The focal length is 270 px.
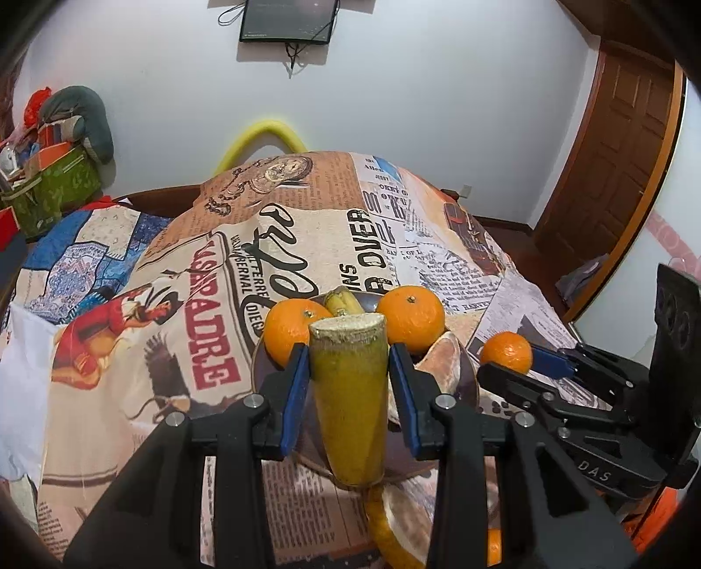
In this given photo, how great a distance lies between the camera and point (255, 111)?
1.027 m

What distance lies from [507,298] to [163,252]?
0.539 m

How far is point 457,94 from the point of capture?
44.85 inches

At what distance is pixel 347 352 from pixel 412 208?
18.23 inches

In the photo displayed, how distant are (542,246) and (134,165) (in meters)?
2.872

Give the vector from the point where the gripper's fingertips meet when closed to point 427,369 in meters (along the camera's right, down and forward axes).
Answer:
(0.061, 0.035, 0.071)

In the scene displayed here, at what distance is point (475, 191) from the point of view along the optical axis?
165.9cm

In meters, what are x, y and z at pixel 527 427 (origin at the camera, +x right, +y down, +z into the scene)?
(0.053, 0.044, 0.060)

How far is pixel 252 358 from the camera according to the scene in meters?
0.201

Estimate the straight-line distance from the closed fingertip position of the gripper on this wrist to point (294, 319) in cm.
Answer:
8.3

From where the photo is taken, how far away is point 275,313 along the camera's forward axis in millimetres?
204

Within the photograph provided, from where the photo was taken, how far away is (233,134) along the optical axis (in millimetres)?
1073

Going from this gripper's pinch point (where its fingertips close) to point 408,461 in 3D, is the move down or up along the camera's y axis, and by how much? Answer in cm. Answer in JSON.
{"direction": "down", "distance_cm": 9.0}

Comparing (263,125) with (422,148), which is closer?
(263,125)

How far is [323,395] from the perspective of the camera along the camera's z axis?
0.359 ft

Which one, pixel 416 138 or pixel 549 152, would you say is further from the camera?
pixel 549 152

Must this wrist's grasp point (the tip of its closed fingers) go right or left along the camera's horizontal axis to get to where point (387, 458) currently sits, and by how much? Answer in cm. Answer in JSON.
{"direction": "right", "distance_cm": 2.6}

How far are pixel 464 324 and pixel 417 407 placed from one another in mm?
236

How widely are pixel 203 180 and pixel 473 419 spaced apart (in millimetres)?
1487

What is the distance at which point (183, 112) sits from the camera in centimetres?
89.9

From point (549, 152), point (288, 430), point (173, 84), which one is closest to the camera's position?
point (288, 430)

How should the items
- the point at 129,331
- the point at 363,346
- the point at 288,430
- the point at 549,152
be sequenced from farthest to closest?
the point at 549,152 → the point at 129,331 → the point at 363,346 → the point at 288,430

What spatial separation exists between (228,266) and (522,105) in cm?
191.8

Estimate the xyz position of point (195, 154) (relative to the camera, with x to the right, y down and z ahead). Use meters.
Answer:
(-0.781, -0.642, 1.072)

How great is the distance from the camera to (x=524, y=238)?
1927mm

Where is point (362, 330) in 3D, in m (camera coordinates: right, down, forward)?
(0.004, 0.019, 0.103)
